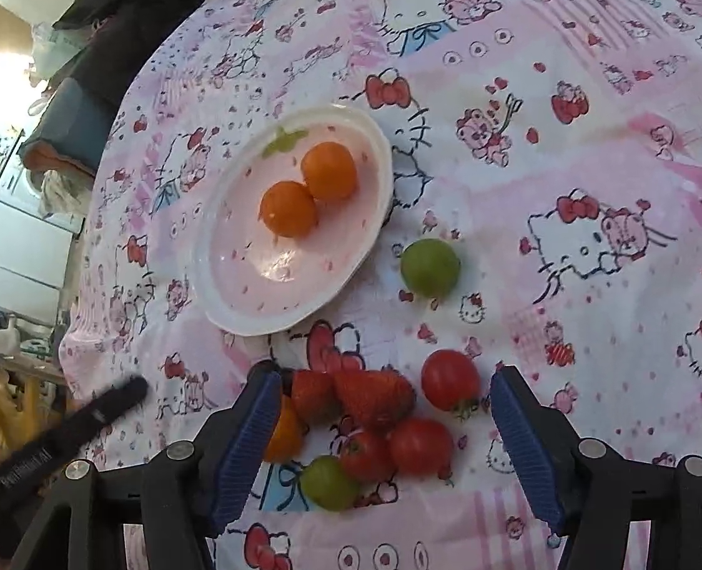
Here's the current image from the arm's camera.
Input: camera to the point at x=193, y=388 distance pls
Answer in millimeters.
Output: 296 millimeters
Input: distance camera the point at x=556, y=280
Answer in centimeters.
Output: 16.7 centimeters
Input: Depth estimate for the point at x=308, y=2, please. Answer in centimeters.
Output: 41.2 centimeters
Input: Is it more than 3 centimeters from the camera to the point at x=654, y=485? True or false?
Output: true
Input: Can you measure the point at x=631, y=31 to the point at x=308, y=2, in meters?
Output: 0.407 meters
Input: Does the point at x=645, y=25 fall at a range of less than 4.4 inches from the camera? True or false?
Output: false
